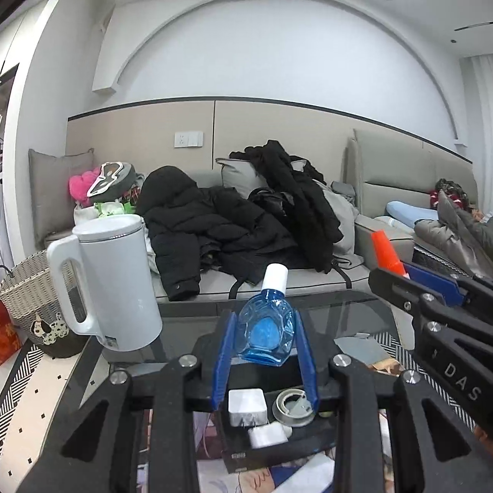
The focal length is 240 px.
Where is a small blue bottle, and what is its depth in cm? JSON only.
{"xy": [266, 324], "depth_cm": 10.4}
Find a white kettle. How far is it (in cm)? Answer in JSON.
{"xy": [106, 249], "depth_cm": 28.8}
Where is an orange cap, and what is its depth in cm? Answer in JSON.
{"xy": [387, 258], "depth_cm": 13.4}
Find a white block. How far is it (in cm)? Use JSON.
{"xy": [246, 403], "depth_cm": 23.5}
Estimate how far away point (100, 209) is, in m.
0.878
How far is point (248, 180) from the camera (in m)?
1.036
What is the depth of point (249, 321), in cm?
10.6
